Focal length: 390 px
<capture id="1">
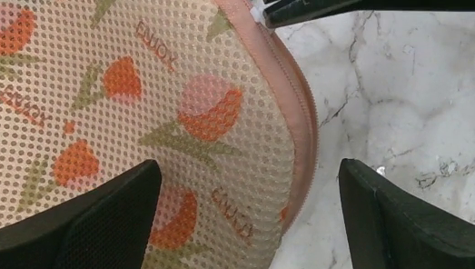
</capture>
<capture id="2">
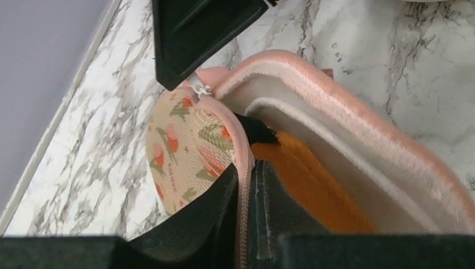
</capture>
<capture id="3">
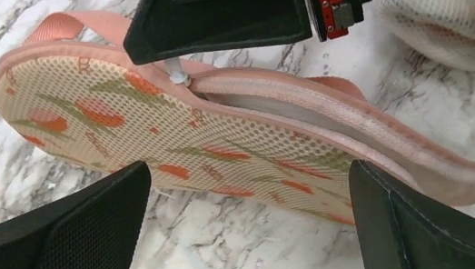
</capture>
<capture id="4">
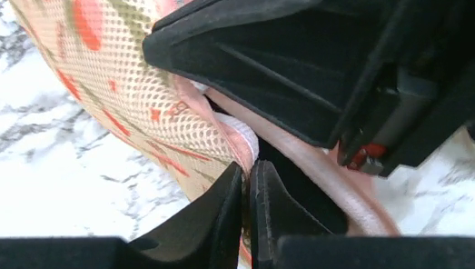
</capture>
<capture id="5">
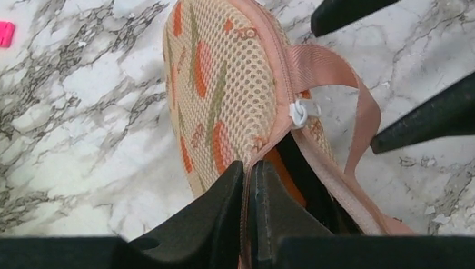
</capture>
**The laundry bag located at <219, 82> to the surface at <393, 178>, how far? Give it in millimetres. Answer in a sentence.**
It comes to 197 mm.

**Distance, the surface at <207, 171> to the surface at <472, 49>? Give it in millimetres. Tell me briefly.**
Around 267 mm.

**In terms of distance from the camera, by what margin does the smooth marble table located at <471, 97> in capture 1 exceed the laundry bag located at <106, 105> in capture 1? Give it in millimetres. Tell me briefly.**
81 mm, approximately.

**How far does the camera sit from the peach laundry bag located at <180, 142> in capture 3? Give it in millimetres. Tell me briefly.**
About 232 mm from the camera.

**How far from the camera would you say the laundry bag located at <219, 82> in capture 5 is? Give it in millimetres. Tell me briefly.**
176 mm.

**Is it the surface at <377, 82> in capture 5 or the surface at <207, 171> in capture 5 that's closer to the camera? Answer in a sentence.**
The surface at <207, 171> in capture 5 sits closer.

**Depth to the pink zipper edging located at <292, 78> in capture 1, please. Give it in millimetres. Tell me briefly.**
123 mm or so.

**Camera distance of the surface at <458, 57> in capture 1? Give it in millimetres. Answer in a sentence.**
I'd say 246 mm.

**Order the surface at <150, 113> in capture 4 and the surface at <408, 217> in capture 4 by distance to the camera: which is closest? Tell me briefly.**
The surface at <150, 113> in capture 4, it seems.

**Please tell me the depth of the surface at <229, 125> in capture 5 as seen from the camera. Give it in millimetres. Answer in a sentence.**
It's roughly 164 mm from the lens.

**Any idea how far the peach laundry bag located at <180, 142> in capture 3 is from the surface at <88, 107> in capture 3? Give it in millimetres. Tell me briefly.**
Looks like 56 mm.

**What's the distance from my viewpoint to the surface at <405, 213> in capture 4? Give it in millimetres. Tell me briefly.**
320 mm, roughly.

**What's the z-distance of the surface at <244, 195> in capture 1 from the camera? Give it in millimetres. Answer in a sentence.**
It's roughly 128 mm from the lens.

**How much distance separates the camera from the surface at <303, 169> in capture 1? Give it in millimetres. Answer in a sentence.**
It's about 123 mm away.

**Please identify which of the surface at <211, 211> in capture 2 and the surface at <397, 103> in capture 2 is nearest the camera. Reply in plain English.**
The surface at <211, 211> in capture 2, by the look of it.

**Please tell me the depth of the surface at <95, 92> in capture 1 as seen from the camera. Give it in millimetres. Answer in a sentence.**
The camera is 163 mm from the surface at <95, 92> in capture 1.

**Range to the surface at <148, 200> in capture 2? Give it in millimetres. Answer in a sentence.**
That's 471 mm.

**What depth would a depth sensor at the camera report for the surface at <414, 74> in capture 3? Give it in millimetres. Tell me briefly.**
Close to 338 mm.

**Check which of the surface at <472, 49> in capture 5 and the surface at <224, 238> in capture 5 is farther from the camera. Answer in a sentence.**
The surface at <472, 49> in capture 5 is more distant.

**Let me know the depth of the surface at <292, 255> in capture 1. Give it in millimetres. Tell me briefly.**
227 mm or so.

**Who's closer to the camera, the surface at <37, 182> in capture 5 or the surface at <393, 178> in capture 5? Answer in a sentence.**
Pretty sure it's the surface at <393, 178> in capture 5.

